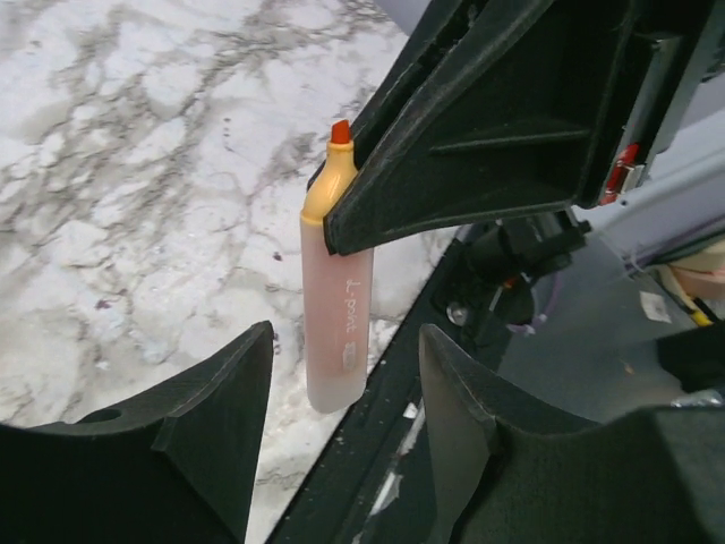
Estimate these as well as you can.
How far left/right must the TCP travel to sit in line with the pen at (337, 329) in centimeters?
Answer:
That's 0.3 centimeters to the left.
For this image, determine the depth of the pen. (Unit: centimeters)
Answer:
14.5 centimeters or so.
